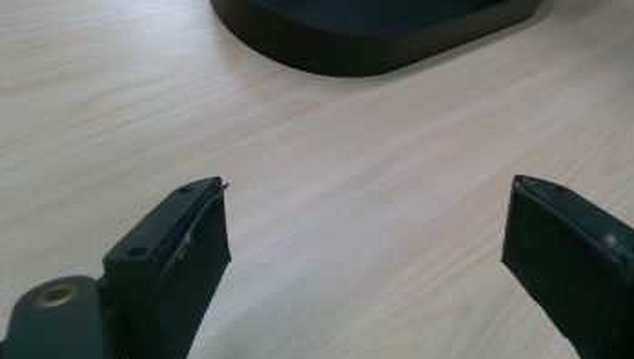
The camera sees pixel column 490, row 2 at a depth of 0.31 m.
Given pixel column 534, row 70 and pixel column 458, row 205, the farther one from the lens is pixel column 534, row 70.
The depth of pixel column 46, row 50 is 0.20 m.
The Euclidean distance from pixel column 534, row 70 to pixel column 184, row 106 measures 0.23 m.
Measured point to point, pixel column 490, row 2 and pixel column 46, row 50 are 0.30 m apart.
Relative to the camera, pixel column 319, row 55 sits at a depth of 0.21 m.
